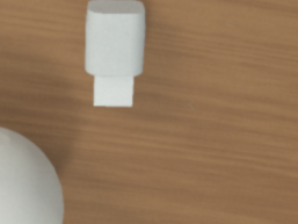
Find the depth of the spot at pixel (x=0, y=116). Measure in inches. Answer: Approx. 8.8 in
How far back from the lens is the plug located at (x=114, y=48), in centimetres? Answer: Approx. 19.7 cm
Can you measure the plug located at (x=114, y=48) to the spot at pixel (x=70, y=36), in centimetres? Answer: Approx. 2.4 cm
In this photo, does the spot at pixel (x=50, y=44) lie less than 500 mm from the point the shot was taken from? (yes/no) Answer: Yes
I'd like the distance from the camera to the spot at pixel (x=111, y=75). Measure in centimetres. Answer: Approx. 20.2 cm
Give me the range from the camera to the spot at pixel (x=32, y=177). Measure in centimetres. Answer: Approx. 19.2 cm
